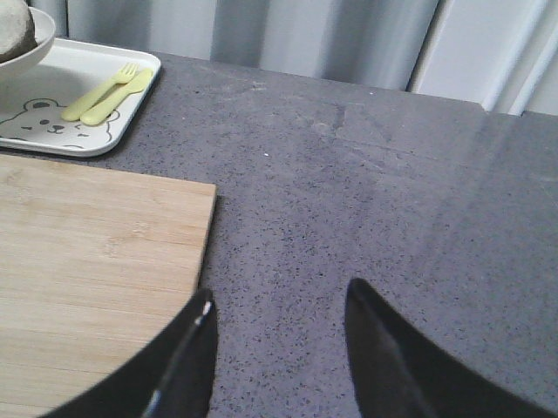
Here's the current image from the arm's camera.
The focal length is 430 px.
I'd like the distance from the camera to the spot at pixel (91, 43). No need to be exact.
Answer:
26 in
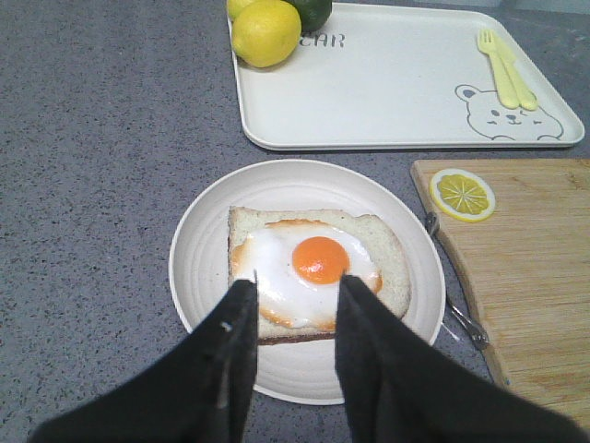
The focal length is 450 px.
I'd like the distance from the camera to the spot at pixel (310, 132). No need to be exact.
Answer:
18 in
